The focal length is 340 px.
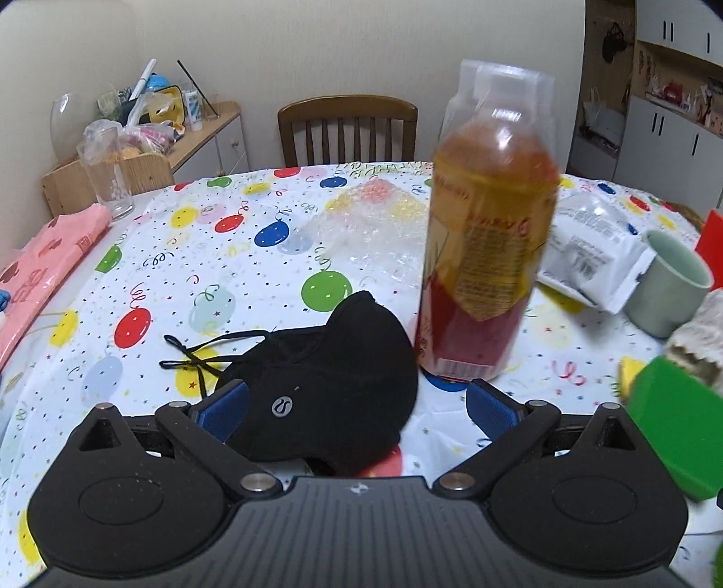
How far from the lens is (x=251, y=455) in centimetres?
16.4

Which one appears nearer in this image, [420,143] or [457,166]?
[457,166]

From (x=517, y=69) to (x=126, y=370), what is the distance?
1.073 feet

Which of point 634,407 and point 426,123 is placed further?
point 426,123

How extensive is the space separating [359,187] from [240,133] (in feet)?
2.549

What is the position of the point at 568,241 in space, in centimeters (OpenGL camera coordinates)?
(17.8, 5.1, -24.5)

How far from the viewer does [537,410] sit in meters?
0.089

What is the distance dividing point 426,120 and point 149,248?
3.366 feet

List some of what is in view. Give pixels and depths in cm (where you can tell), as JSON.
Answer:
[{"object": "black cloth face mask", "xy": [325, 380], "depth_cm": 18.2}, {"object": "tall tea bottle", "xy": [491, 245], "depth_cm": 14.6}, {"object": "chair", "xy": [348, 107], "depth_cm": 96.7}, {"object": "glass", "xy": [107, 175]}]

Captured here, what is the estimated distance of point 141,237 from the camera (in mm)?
382

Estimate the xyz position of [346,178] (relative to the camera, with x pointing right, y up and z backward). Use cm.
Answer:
(-1.7, 17.7, -46.8)

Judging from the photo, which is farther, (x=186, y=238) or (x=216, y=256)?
(x=186, y=238)

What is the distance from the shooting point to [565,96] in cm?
96.8

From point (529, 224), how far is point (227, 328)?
9.00 inches

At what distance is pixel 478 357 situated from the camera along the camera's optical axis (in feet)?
0.640

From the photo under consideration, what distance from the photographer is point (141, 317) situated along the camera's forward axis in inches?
10.67

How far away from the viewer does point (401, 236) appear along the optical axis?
0.334 m

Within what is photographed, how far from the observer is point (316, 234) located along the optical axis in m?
0.354
